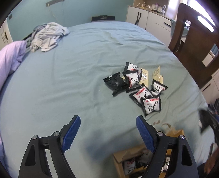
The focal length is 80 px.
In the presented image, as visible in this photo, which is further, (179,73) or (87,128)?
(179,73)

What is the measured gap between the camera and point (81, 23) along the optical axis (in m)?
1.059

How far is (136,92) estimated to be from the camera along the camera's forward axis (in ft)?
0.749

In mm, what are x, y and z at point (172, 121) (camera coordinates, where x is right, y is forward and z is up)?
(209, 210, -93)

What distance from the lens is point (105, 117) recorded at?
0.208 metres

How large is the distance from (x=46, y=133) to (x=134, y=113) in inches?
10.14

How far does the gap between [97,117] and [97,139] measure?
0.194 ft

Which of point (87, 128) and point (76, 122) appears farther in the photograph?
point (87, 128)

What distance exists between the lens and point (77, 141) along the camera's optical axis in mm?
174

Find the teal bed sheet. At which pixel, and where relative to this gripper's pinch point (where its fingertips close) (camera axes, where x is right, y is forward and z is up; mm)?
(82, 68), offset (-93, 150, 122)

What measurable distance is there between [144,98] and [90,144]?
7.14 inches

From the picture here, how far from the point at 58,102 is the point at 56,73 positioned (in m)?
0.121

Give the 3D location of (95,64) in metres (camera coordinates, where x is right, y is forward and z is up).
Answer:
(-0.047, 0.292, 0.104)

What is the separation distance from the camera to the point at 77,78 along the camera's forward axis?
0.258 m

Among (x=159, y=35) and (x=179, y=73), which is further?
(x=159, y=35)

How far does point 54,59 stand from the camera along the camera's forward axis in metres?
0.306

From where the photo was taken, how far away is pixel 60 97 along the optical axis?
224 millimetres

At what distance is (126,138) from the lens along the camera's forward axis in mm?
186
